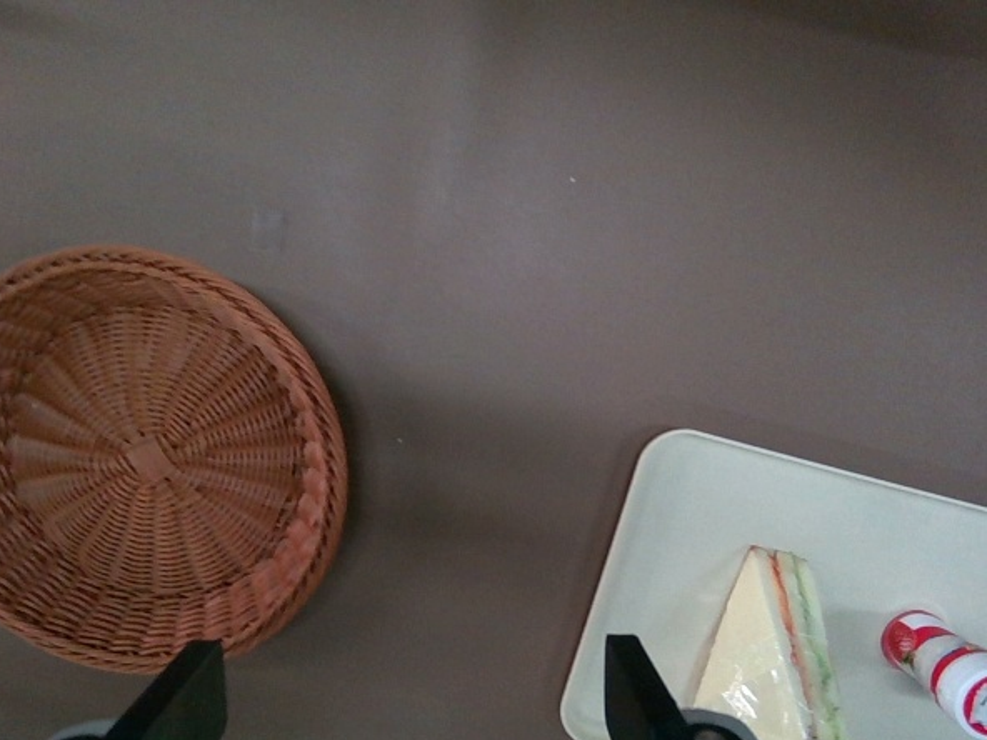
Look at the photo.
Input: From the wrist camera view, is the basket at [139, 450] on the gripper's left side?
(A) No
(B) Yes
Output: B
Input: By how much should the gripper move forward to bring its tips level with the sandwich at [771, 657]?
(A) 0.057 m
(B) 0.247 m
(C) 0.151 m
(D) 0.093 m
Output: B
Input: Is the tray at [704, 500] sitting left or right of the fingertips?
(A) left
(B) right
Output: B
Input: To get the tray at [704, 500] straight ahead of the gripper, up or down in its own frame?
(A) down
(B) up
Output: A
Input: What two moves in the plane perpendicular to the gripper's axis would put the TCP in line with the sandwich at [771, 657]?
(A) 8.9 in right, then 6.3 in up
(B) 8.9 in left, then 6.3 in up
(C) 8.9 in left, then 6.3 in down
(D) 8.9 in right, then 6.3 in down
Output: D
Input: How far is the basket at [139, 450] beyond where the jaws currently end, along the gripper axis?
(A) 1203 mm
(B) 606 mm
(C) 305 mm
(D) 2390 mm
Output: C
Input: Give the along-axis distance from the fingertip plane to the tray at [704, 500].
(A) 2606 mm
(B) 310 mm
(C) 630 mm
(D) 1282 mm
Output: B
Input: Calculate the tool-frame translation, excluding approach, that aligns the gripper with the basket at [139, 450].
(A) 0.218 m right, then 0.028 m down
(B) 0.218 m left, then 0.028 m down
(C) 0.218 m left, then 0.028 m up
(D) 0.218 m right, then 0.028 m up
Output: B
